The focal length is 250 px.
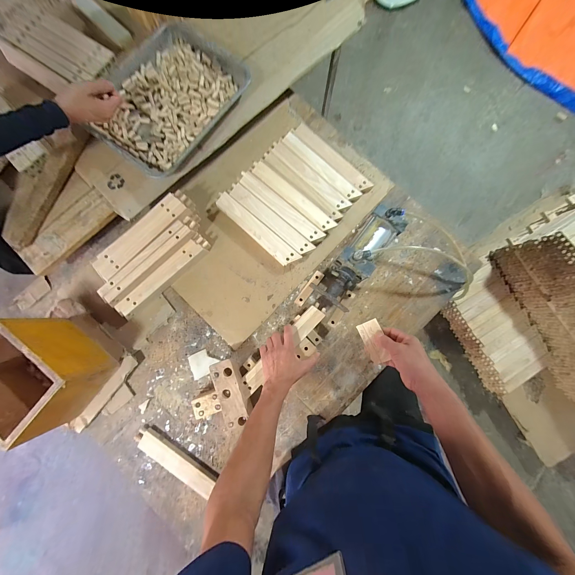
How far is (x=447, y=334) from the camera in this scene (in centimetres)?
130.4

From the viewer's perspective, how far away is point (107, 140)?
0.624 metres

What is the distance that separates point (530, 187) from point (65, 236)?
7.070ft

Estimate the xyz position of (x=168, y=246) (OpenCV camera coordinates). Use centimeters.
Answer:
(-30.1, -10.3, 63.5)

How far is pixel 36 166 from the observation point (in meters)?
0.639

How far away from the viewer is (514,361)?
1.144 meters

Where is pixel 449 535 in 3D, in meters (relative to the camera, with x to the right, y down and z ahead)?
(0.150, 0.229, 0.232)

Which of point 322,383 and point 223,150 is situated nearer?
point 322,383

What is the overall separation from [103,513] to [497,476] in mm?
1682

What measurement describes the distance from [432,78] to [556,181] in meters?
0.914

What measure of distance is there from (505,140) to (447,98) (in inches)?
16.31

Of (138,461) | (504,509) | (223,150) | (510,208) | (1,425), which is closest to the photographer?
(504,509)

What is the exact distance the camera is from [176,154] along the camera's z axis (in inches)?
25.85

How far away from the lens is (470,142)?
1.442 metres

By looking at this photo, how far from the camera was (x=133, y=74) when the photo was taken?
0.664 m

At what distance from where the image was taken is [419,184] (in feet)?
4.811

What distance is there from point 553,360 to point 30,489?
252.4cm

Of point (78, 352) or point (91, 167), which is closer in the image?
point (78, 352)

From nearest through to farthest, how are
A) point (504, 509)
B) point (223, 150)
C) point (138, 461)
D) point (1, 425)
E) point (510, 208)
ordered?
point (504, 509) < point (1, 425) < point (138, 461) < point (223, 150) < point (510, 208)

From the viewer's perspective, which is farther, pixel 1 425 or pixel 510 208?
pixel 510 208

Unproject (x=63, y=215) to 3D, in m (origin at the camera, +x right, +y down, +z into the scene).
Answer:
(-0.585, -0.186, 0.653)

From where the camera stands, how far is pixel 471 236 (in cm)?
136.0

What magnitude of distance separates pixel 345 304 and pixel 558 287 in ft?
3.225
